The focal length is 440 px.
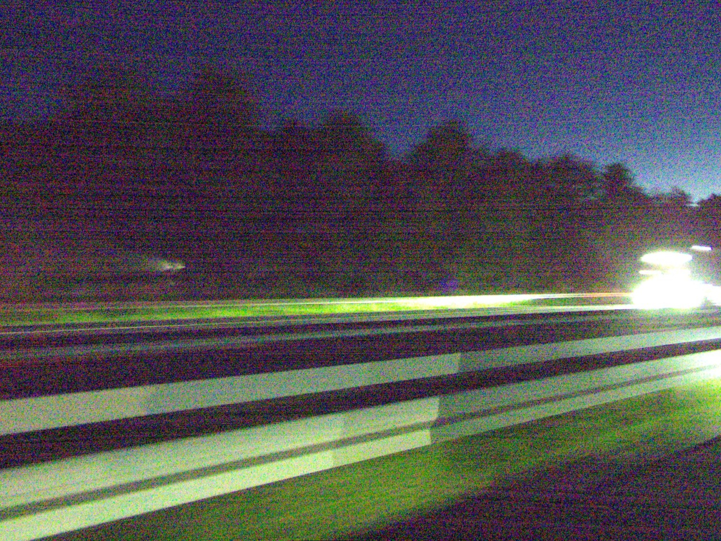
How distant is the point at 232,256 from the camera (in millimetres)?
26072

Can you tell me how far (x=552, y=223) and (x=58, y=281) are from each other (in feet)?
130

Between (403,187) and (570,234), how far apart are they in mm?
17953

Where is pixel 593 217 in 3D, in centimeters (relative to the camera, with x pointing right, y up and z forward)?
(2345, 509, 4616)

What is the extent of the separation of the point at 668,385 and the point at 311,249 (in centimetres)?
2585

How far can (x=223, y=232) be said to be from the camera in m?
26.1

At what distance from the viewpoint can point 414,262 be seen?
111ft

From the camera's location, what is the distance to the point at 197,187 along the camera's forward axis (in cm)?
2584

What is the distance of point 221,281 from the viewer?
25.3 metres

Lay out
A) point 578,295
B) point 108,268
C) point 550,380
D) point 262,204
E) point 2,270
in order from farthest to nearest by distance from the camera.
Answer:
point 578,295 → point 262,204 → point 108,268 → point 2,270 → point 550,380

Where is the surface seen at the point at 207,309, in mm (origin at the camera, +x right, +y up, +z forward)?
(-7378, -1808, 20987)

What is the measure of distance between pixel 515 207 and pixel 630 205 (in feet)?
67.7

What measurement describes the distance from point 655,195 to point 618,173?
17280mm

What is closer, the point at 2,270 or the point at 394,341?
the point at 394,341

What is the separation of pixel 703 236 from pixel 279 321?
67085 millimetres

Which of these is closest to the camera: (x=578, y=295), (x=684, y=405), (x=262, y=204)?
(x=684, y=405)

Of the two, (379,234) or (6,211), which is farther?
(379,234)

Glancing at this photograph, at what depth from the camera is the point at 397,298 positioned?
27.3m

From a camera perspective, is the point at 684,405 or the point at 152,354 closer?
the point at 152,354

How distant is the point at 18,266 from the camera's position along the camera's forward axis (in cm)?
1988

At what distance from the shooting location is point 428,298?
28.8 m

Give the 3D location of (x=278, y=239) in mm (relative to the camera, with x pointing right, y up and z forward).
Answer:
(-5291, 1892, 28164)

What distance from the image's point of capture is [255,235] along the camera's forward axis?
28.3 m
